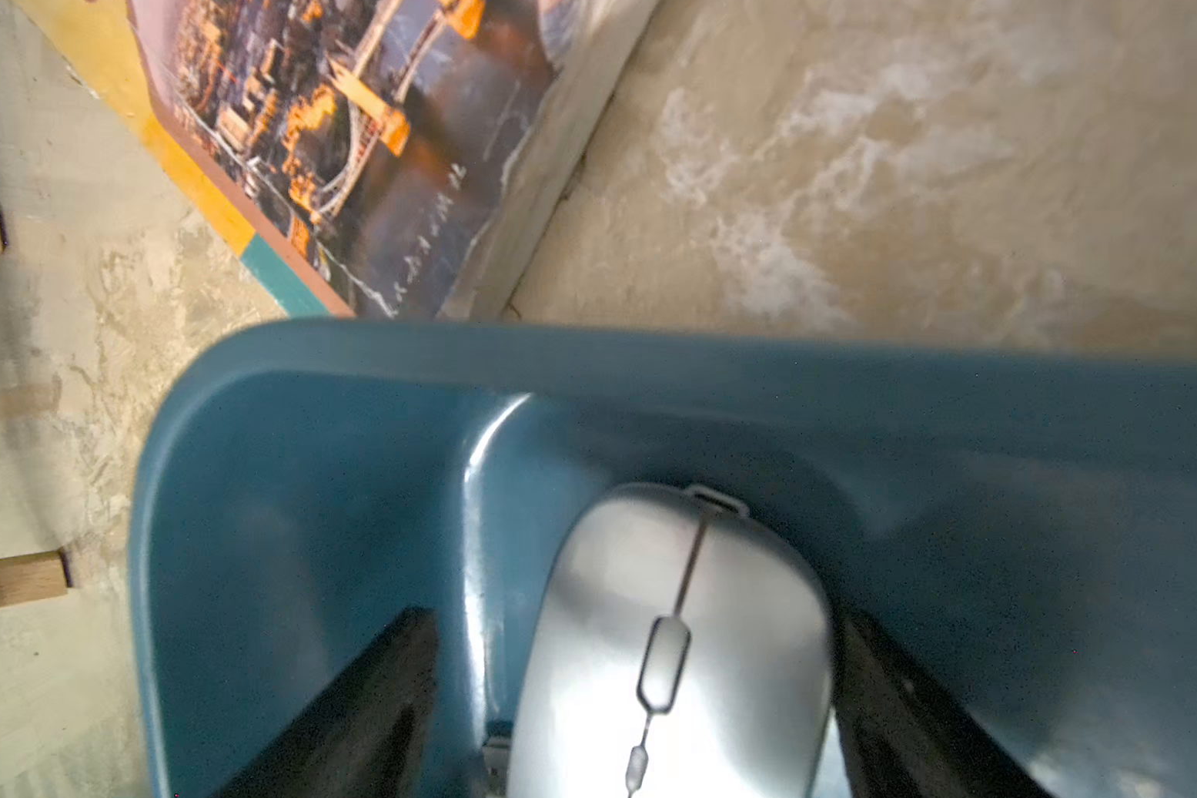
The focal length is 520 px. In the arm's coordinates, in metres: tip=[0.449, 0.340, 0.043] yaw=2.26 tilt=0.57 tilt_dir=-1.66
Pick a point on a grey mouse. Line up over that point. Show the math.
Grey mouse: pixel (675, 697)
Going straight down, the gripper lands at: (636, 644)
Gap right in the image ≈ 0.008 m
Gap up in the image ≈ -0.006 m
Image right, in the arm's axes = (cos(yaw), sin(yaw)) = (cos(2.26), sin(2.26)) = (-0.636, 0.772)
Image up, in the arm's axes = (-sin(yaw), cos(yaw)) = (-0.772, -0.636)
Move = gap right * image right + gap up * image up = 0.008 * (-0.636, 0.772) + (-0.006) * (-0.772, -0.636) = (0.000, 0.010) m
Target = tip + move = (0.449, 0.340) + (0.000, 0.010) = (0.449, 0.350) m
Distance to move = sqrt(0.000^2 + 0.010^2) = 0.010 m
Already lined up (within 0.02 m)? 0.010 < 0.02, so yes
